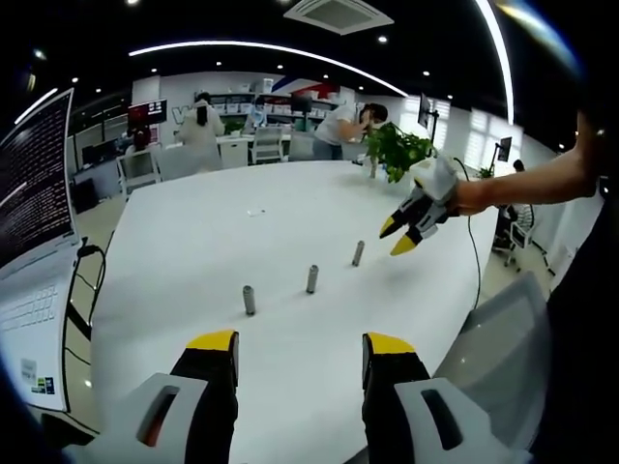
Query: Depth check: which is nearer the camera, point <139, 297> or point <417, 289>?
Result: point <139, 297>
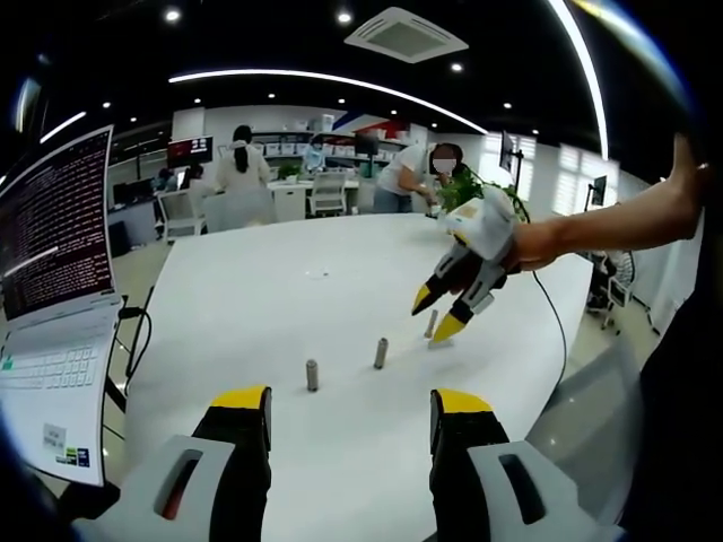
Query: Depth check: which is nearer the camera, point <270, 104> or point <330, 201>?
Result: point <330, 201>
